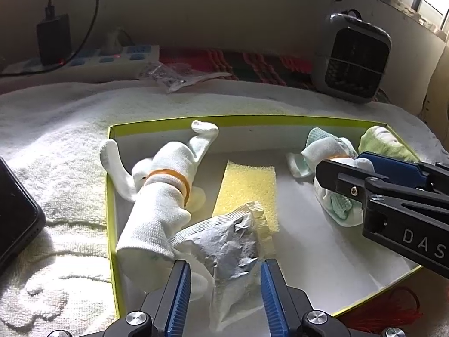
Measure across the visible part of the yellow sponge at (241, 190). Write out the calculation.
Actual size ≈ 3.2 cm
Opposite edges: (221, 185), (276, 199)
Size in the image = sqrt((276 - 221)^2 + (199 - 185)^2) = 57 px
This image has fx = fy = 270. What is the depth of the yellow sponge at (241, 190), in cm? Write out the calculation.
Distance from the camera = focal length * actual size / size in the image = 270 * 3.2 / 57 = 15.2 cm
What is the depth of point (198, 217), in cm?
16.7
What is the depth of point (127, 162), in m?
0.182
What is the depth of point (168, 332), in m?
0.074
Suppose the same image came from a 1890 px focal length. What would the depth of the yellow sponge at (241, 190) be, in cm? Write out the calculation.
Distance from the camera = focal length * actual size / size in the image = 1890 * 3.2 / 57 = 106.1 cm
